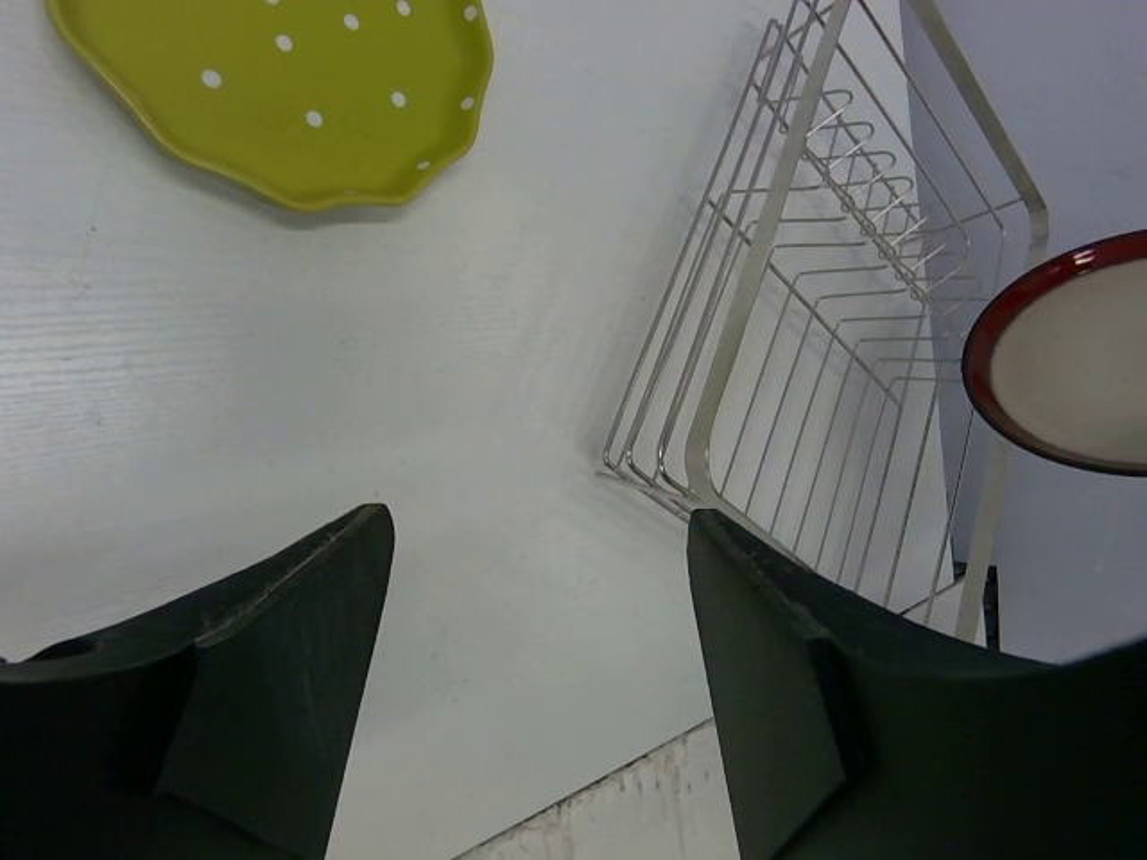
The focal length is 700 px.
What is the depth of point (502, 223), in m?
0.388
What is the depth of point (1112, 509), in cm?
64.8
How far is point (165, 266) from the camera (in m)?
0.288
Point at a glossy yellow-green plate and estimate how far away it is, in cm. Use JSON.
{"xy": [325, 103], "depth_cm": 32.2}
